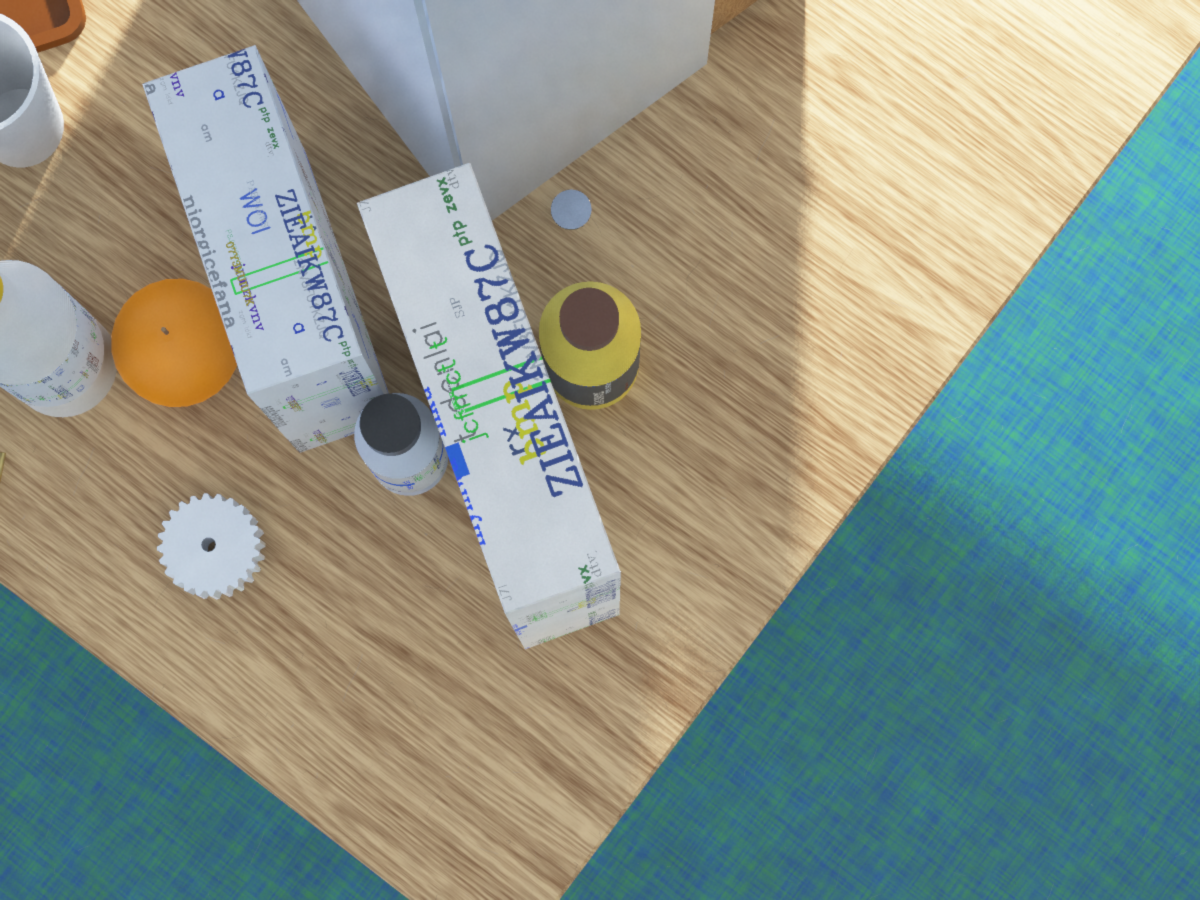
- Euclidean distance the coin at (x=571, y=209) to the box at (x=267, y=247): 0.26 metres
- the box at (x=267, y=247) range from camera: 1.28 metres
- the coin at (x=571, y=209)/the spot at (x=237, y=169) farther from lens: the coin at (x=571, y=209)
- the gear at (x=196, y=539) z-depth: 1.45 metres
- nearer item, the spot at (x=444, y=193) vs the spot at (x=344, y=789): the spot at (x=444, y=193)
